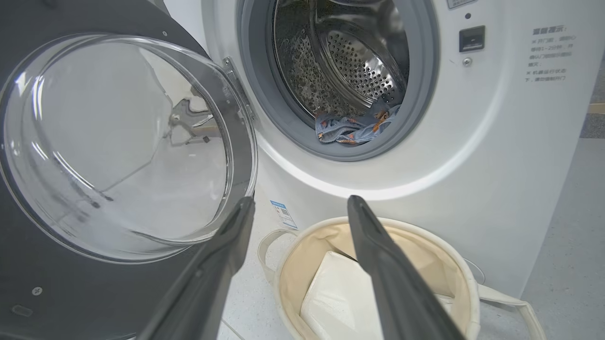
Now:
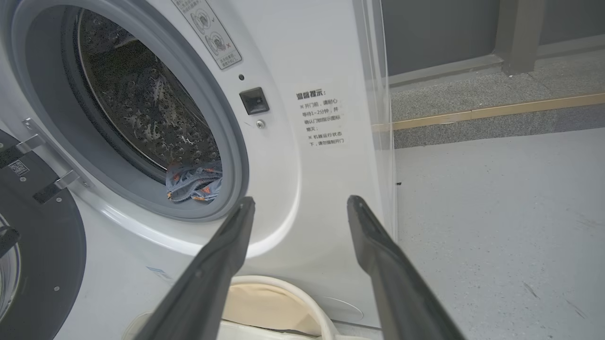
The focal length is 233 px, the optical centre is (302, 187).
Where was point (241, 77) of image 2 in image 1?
[467, 16]
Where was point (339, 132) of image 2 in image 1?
[563, 69]
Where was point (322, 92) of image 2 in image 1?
[563, 28]
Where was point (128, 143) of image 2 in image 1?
[289, 89]
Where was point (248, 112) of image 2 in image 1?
[460, 49]
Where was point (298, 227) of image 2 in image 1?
[461, 170]
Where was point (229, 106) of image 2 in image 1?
[439, 44]
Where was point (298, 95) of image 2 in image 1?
[535, 30]
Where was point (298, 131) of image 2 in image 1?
[516, 67]
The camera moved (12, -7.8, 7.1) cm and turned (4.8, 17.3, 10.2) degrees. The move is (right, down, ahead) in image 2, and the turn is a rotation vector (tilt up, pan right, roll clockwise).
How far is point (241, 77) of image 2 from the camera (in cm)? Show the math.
In image 1: (467, 16)
Lens distortion: too large to triangulate
Depth ≈ 21.8 cm
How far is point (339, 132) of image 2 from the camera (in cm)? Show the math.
In image 1: (563, 69)
Lens distortion: too large to triangulate
Depth ≈ 20.4 cm
